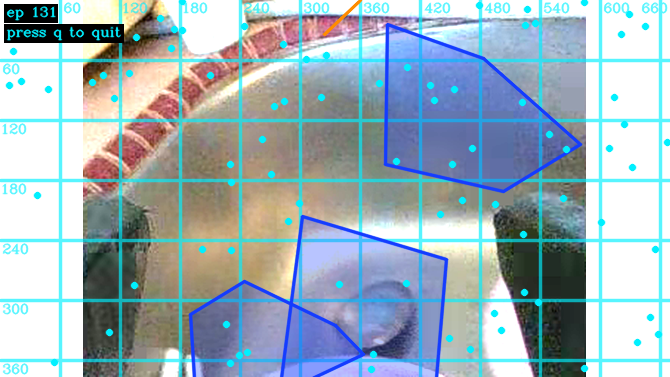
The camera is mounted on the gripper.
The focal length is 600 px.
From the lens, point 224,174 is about 0.327 meters away.
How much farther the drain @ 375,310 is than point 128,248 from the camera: 0.264 meters.
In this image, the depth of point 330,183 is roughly 0.361 meters.
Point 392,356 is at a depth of 0.322 meters.
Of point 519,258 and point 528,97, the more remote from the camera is point 528,97.
